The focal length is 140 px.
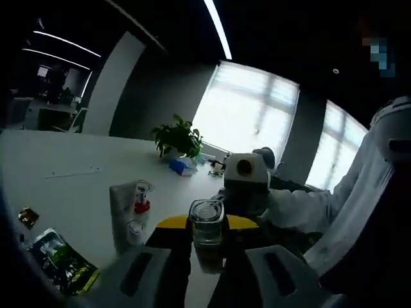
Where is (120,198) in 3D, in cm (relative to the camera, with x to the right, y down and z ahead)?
(-12.4, 6.4, 15.8)

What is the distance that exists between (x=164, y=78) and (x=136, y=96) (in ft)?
2.903

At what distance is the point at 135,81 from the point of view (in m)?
3.002

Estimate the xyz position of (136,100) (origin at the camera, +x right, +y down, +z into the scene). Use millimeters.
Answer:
(-1840, -1374, 2959)

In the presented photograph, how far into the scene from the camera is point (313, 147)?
1.975 meters

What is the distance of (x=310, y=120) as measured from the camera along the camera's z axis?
2.000m

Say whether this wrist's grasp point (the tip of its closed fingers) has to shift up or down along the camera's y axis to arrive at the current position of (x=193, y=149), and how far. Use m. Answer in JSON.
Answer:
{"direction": "up", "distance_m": 0.082}

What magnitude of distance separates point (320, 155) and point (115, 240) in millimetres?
2932

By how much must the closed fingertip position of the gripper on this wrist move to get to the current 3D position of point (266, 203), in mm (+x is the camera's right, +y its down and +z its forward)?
(88, 21, 51)

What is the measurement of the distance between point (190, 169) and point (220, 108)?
1929mm

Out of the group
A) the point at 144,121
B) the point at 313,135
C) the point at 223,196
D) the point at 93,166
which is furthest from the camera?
the point at 144,121

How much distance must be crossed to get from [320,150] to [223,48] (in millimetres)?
2580

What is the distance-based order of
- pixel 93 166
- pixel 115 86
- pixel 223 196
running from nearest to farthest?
1. pixel 223 196
2. pixel 93 166
3. pixel 115 86

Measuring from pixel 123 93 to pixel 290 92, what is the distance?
13.742ft

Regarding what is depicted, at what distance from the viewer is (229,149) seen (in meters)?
2.473

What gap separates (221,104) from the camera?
8.223ft

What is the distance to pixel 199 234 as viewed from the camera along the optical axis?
0.326 ft

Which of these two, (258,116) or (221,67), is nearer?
(258,116)

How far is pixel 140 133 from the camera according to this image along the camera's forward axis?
2.906 m

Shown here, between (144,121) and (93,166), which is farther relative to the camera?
(144,121)

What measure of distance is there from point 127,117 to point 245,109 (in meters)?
2.867

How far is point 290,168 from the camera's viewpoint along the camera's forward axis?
2096mm

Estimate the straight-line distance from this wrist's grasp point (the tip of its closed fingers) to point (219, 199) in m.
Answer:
0.083

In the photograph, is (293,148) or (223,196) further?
(293,148)

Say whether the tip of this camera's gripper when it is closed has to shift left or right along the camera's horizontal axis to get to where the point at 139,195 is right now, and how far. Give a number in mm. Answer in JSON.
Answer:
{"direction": "left", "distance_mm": 121}

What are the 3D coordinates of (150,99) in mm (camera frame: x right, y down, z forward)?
(-1362, -1283, 2846)

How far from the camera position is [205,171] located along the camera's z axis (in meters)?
1.180
